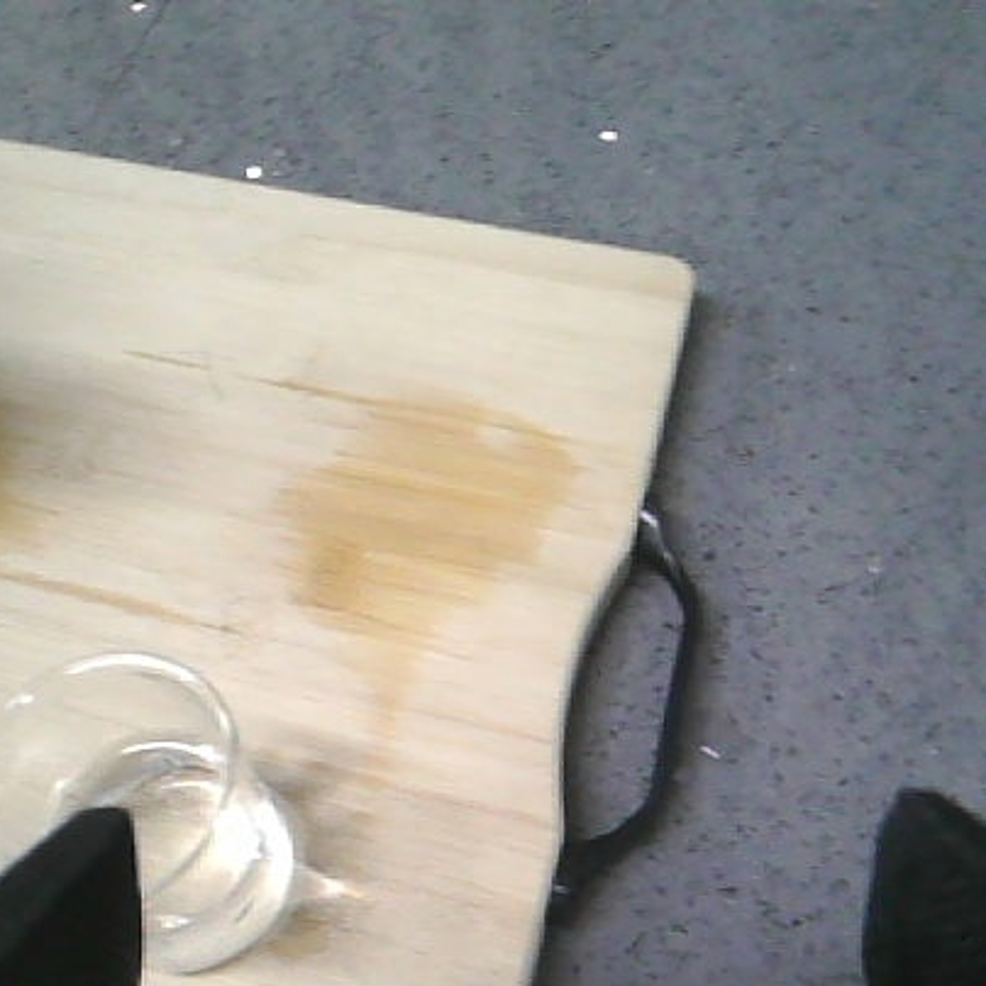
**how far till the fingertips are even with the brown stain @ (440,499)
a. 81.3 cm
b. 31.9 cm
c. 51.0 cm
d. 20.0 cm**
d

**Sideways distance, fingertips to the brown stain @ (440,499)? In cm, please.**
left 1.9 cm

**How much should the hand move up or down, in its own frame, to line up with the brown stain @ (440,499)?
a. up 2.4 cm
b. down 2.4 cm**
b

